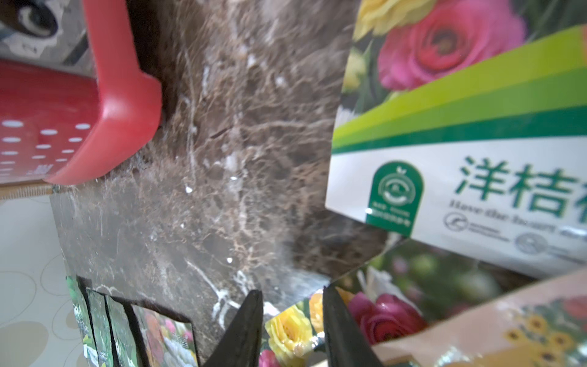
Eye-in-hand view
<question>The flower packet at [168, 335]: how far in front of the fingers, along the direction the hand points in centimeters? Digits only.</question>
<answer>5.2</answer>
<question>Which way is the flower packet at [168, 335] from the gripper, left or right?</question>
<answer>left</answer>
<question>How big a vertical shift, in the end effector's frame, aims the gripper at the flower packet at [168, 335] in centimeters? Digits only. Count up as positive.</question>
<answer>-12.5</answer>
